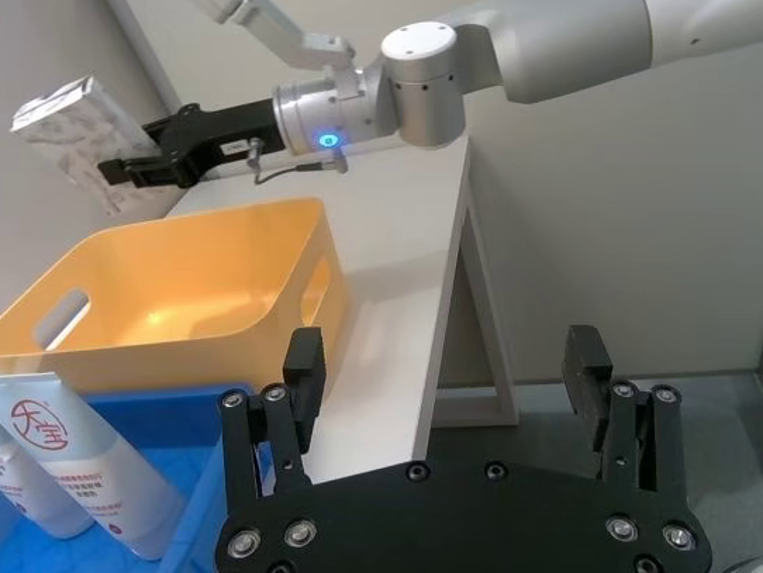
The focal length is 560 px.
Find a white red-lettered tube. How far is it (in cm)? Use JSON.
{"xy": [79, 458], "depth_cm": 36.8}
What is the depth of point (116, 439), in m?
0.384
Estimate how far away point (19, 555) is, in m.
0.472
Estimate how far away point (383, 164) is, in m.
0.931
